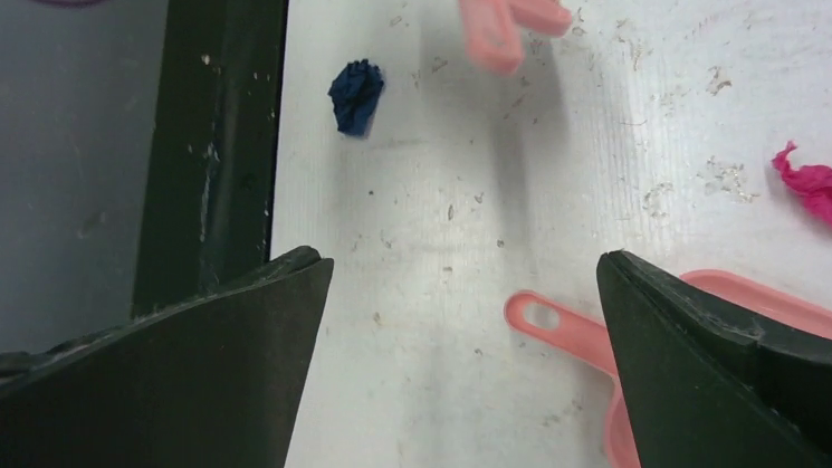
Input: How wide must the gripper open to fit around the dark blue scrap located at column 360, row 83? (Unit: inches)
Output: 1.5 inches
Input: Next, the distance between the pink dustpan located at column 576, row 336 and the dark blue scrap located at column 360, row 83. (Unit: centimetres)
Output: 25.1 centimetres
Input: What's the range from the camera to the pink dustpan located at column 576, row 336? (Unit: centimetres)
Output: 29.0 centimetres
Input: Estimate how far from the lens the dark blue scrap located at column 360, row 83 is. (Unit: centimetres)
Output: 38.7 centimetres
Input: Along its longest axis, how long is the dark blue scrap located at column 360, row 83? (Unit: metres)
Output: 0.062 metres
